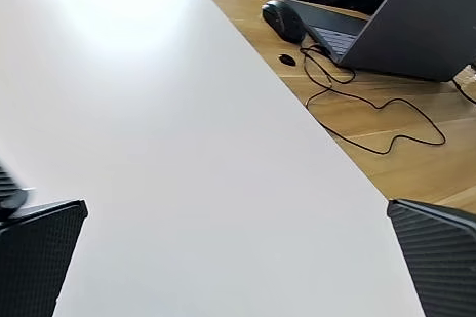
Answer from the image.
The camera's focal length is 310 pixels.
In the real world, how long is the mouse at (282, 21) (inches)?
3.8
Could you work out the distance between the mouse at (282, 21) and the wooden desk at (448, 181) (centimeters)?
36.5
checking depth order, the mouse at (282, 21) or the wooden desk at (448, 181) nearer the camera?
wooden desk
